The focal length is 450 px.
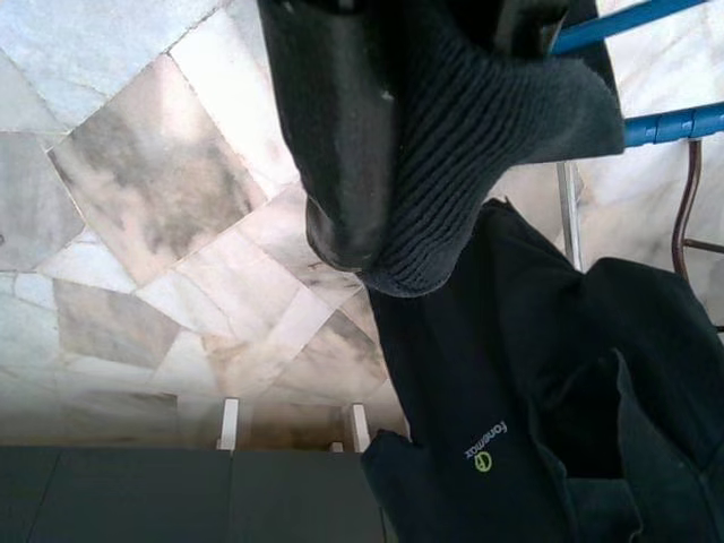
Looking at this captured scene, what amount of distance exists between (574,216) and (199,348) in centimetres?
95.6

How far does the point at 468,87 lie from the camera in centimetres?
7.5

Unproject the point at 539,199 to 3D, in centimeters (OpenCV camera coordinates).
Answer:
(40.5, -18.3, 103.9)

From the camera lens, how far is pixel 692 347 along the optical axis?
471mm

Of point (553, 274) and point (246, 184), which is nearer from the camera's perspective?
point (553, 274)

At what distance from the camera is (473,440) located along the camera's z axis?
587mm

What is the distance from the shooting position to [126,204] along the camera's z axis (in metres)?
0.890

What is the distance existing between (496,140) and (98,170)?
93.2 centimetres

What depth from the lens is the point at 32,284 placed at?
0.984m

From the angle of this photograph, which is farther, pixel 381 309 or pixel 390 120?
pixel 381 309

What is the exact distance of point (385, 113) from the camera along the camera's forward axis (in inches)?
3.09

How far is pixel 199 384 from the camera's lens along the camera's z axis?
1301 millimetres

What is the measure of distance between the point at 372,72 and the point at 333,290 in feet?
3.489

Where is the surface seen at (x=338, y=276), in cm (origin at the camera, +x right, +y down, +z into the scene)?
(-5.8, -0.6, 110.5)

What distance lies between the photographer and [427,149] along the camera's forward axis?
79 mm

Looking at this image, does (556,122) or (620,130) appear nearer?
(556,122)

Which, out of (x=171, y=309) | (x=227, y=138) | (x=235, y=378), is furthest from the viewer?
(x=235, y=378)

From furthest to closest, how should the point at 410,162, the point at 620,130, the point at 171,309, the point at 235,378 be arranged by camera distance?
the point at 235,378, the point at 171,309, the point at 620,130, the point at 410,162

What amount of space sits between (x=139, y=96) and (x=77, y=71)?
3.69 inches

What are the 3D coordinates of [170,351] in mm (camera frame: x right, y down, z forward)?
(-506, 190, 1191)

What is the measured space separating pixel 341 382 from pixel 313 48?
1379 mm

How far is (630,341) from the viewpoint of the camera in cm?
51.0

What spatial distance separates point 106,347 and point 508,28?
1.288 meters
